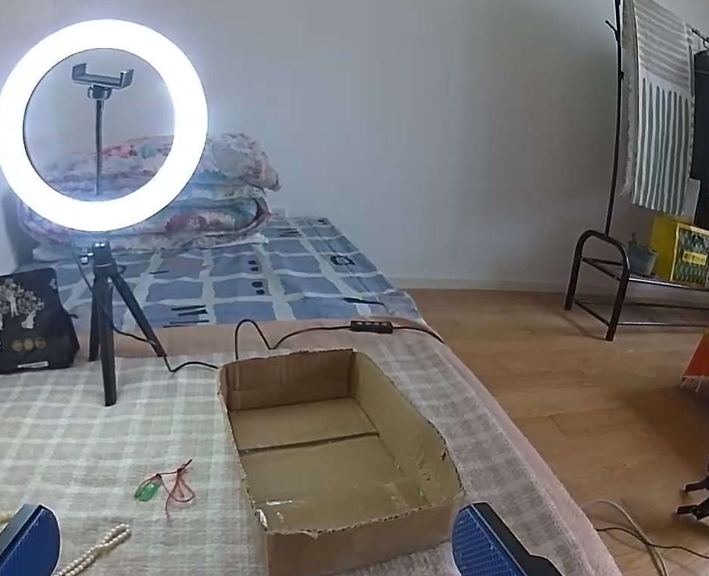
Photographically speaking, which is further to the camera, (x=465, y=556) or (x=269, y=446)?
(x=269, y=446)

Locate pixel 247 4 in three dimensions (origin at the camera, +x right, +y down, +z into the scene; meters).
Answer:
(-0.323, -1.060, 1.478)

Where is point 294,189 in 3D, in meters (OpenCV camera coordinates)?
(-0.218, -0.377, 1.758)

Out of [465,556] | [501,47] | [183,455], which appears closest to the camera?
[465,556]

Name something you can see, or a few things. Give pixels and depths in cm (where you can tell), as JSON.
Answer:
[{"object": "open cardboard box", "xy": [342, 459], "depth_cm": 43.9}, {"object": "clothes rack", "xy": [678, 130]}]

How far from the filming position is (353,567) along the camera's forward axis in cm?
31.0

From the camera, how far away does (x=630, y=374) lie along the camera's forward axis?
1.42m

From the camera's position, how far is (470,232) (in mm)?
1984

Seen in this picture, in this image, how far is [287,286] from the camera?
981 millimetres

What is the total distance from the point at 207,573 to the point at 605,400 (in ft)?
4.26

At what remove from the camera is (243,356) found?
0.64m

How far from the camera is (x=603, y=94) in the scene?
1897 millimetres

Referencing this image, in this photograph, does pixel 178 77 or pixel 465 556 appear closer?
pixel 465 556

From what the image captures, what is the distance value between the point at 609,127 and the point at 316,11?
1.43 meters

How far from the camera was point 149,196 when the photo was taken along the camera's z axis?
19.63 inches

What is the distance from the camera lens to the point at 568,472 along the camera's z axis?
36.62 inches

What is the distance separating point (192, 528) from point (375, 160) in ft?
5.36

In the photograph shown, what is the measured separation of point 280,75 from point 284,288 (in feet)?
3.35
